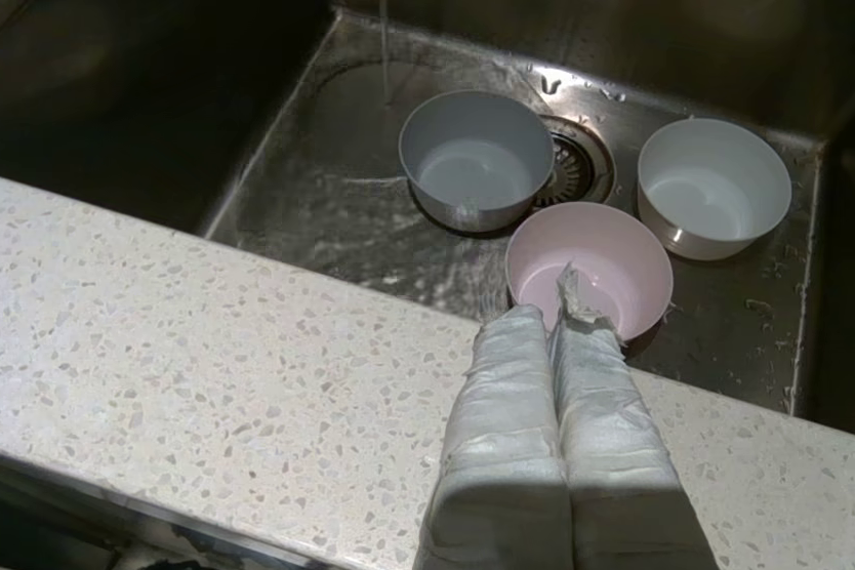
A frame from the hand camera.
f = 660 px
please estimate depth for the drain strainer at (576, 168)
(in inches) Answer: 22.9 in
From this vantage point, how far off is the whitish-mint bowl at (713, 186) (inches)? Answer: 22.4 in
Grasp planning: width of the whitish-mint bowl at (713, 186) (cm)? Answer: 12.2 cm
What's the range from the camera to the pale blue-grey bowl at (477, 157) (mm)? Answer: 570 mm
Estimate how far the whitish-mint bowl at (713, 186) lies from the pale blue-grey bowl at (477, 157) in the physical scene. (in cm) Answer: 20.5 cm
